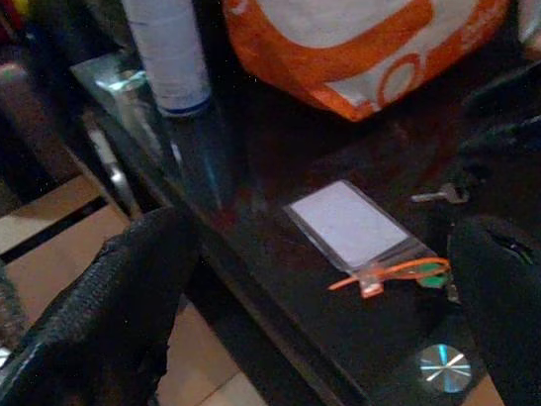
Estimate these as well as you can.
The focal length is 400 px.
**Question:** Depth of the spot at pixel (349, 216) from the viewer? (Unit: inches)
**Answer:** 12.4

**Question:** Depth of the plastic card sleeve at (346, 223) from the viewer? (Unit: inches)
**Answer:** 12.2

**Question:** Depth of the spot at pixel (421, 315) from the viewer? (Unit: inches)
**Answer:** 10.2

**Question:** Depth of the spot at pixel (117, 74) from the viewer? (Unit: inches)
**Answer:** 20.5

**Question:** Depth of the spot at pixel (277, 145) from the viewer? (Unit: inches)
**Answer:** 15.6

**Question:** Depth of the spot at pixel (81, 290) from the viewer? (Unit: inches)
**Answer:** 2.6

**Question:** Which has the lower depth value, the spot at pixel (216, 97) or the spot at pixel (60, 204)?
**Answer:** spot at pixel (216, 97)

